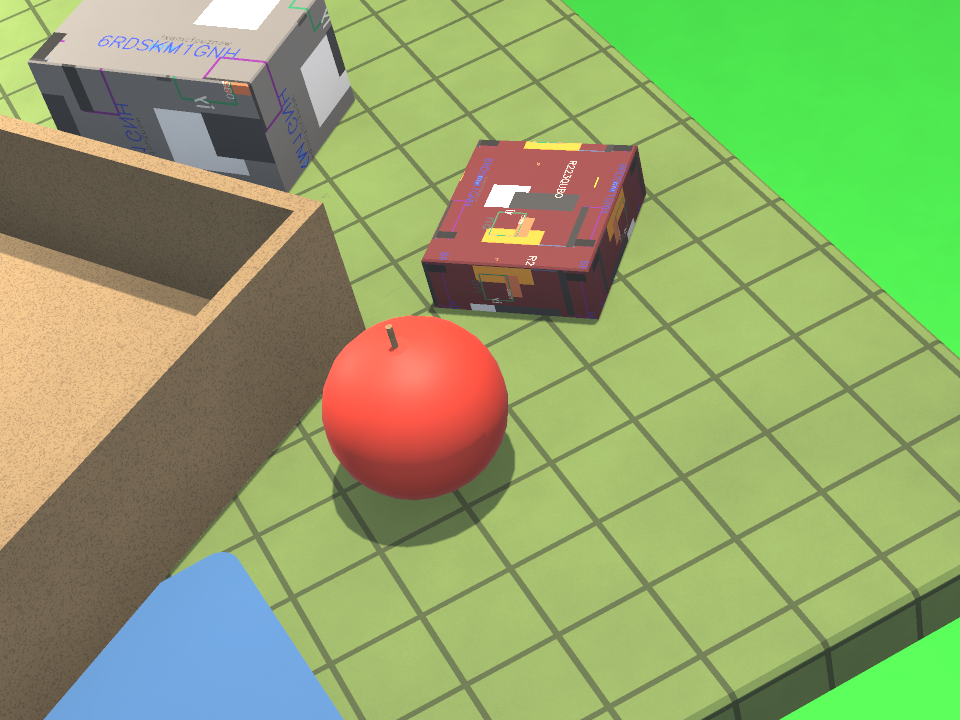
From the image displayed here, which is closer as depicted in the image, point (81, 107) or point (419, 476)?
point (419, 476)

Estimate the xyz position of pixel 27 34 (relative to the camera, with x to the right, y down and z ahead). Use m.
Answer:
(-0.246, -0.177, 1.029)

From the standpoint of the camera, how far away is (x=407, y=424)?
0.68 m

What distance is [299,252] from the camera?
2.421ft

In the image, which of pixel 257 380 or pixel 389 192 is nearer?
pixel 257 380

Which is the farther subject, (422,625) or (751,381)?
(751,381)

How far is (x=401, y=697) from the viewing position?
0.66 m

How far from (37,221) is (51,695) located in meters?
0.26

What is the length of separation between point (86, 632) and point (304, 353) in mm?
142

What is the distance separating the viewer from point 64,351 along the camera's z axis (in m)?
0.82

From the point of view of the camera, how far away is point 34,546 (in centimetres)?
65.5

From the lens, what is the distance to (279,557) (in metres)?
0.72

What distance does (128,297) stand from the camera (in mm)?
841

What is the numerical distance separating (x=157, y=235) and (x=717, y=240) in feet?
0.79

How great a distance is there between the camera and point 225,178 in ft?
2.52

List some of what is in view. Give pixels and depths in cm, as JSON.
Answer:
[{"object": "box", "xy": [200, 82], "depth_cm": 84.7}]

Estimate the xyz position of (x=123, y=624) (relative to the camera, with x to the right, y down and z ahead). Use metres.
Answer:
(-0.133, 0.099, 0.707)

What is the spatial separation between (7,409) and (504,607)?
25.3 cm
